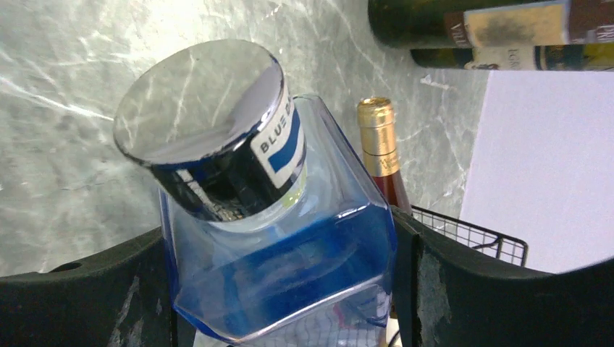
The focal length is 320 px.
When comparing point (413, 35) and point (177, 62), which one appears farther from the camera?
point (413, 35)

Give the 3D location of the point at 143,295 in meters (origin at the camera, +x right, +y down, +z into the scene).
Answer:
(-0.045, 0.033, 0.082)

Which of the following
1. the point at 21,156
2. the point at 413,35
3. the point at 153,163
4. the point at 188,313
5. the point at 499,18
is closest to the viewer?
the point at 153,163

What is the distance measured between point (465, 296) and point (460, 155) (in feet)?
1.609

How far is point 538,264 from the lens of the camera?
0.504m

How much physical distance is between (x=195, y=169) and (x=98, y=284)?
3.1 centimetres

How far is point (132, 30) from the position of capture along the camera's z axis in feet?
0.525

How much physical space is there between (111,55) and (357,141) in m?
0.213

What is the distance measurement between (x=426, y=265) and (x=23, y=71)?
18.0 cm

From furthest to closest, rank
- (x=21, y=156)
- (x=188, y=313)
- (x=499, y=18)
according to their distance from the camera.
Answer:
1. (x=499, y=18)
2. (x=21, y=156)
3. (x=188, y=313)

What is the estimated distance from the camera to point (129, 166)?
0.572 feet

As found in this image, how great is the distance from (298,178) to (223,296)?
1.65 inches

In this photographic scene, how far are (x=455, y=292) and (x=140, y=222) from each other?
0.176m

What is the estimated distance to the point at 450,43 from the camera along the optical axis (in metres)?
0.255

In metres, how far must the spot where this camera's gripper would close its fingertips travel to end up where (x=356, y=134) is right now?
0.174

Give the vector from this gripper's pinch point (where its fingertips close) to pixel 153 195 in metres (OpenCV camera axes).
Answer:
(-0.089, -0.005, 0.038)

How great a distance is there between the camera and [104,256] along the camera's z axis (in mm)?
84

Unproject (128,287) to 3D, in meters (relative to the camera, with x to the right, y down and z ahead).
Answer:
(-0.045, 0.028, 0.076)

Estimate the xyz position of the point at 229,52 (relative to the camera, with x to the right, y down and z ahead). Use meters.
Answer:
(-0.025, -0.036, 0.094)

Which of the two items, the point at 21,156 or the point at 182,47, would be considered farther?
the point at 182,47

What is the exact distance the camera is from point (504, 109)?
509 millimetres

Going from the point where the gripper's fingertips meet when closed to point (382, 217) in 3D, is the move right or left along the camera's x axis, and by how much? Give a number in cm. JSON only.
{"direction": "right", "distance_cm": 2.9}

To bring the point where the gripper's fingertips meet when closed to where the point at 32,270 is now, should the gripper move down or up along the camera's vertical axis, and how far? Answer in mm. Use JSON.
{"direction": "down", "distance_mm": 30}

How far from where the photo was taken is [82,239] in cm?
16.7

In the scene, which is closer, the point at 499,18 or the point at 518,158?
the point at 499,18

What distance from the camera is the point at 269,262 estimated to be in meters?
0.094

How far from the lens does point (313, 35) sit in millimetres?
241
